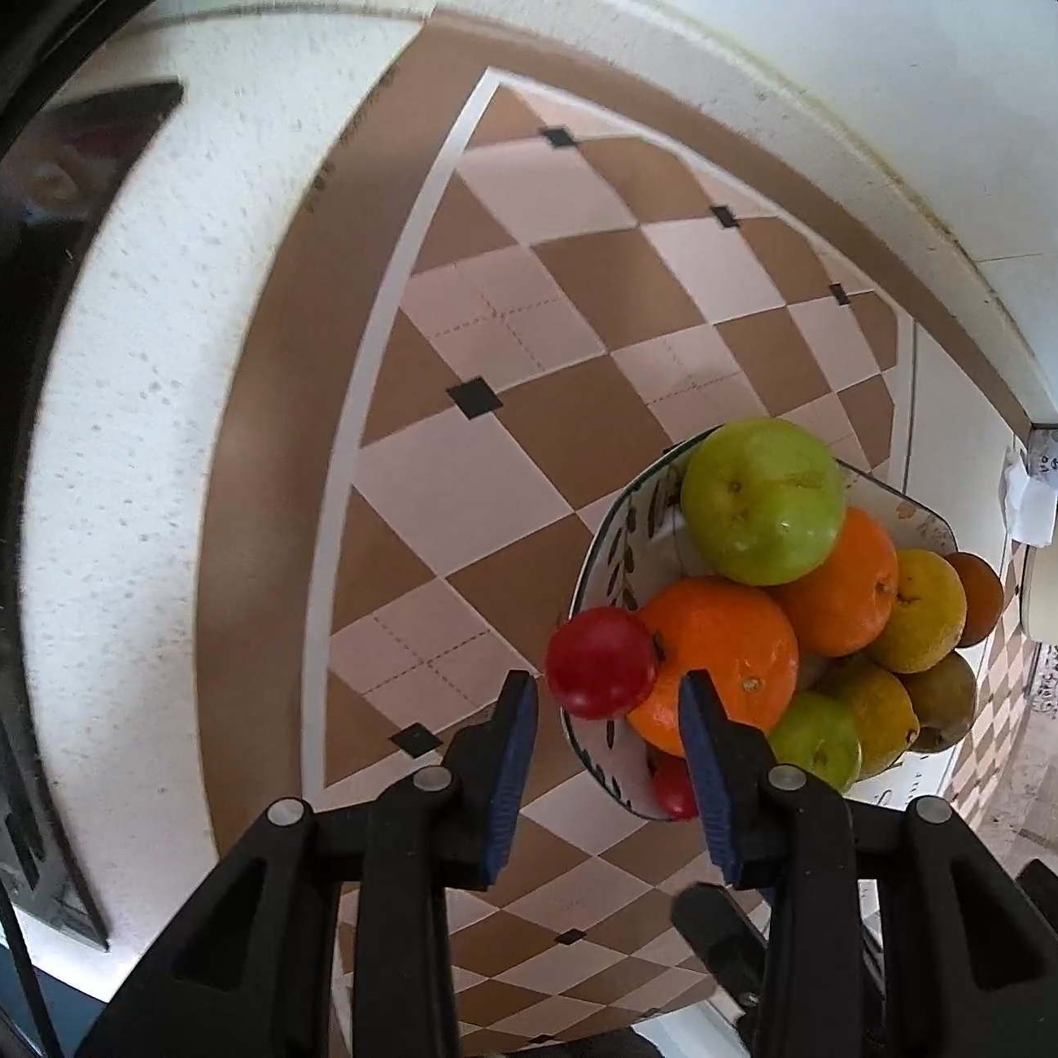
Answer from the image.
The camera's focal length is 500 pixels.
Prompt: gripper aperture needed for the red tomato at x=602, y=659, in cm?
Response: 3 cm

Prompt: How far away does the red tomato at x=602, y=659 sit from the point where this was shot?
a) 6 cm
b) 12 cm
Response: b)

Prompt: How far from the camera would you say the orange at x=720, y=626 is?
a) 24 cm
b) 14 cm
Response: b)

